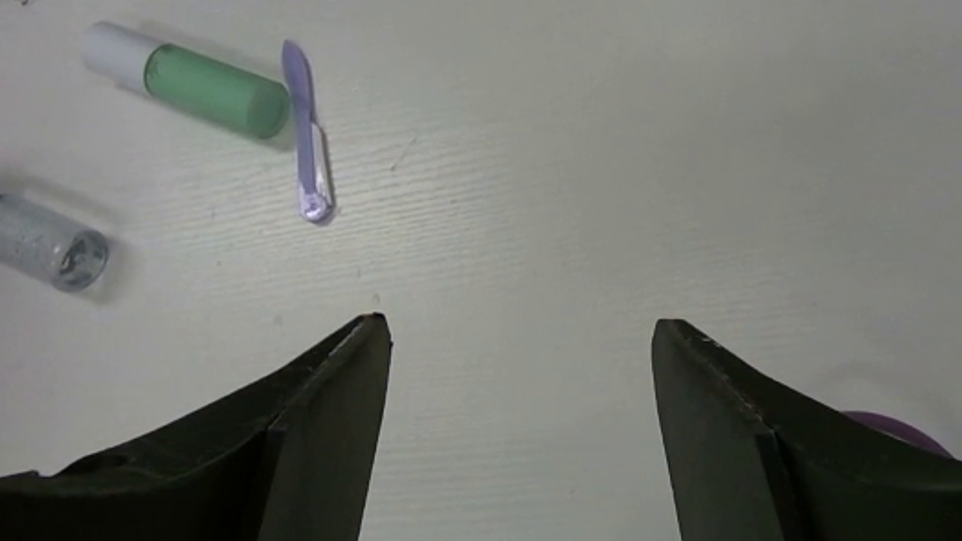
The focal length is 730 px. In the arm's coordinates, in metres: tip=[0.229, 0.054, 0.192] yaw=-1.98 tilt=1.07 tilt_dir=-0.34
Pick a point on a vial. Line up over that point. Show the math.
Vial: pixel (11, 230)
Where the gripper would land: (580, 361)
Offset right in the image ≈ -0.287 m
Offset up in the image ≈ 0.068 m
Image right, in the arm's axes = (cos(yaw), sin(yaw)) = (cos(-1.98), sin(-1.98)) = (-0.398, -0.917)
Image up, in the arm's axes = (-sin(yaw), cos(yaw)) = (0.917, -0.398)
Move = offset right * image right + offset up * image up = -0.287 * (-0.398, -0.917) + 0.068 * (0.917, -0.398) = (0.177, 0.236) m
Target = tip + move = (0.229, 0.054) + (0.177, 0.236) = (0.406, 0.290) m
Length of the move = sqrt(0.177^2 + 0.236^2) = 0.295 m
Lined up before moving (within 0.02 m)? 0.295 >= 0.02, so no
